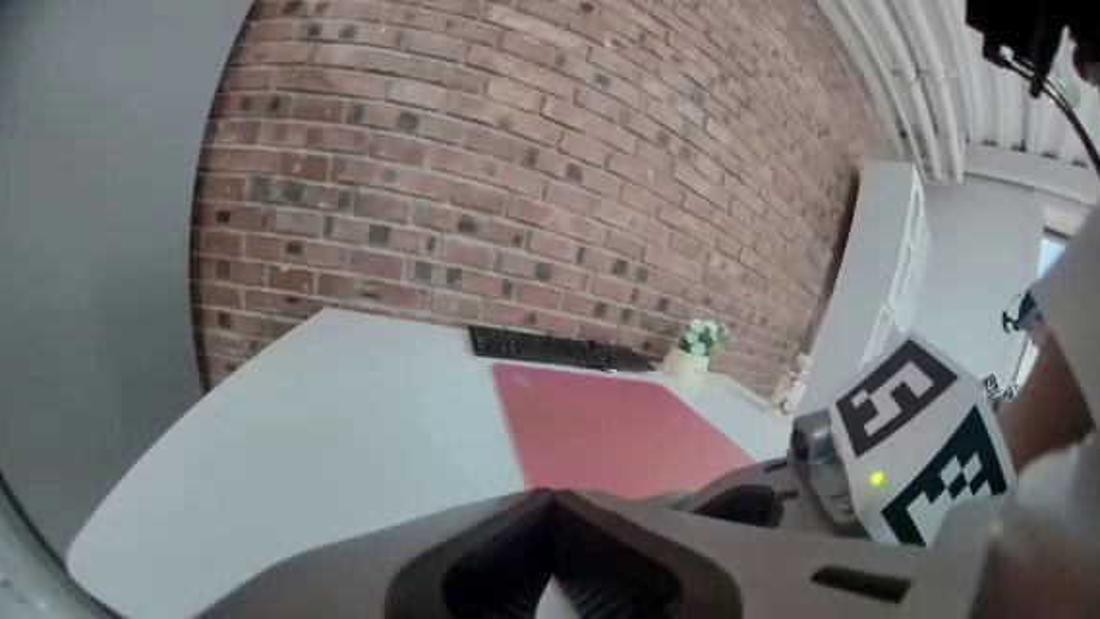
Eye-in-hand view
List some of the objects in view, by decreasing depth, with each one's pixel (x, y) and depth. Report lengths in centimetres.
potted plant: [687, 360], 72.4 cm
small clear bottle: [789, 391], 63.3 cm
black keyboard: [486, 343], 54.1 cm
red desk mat: [625, 438], 39.1 cm

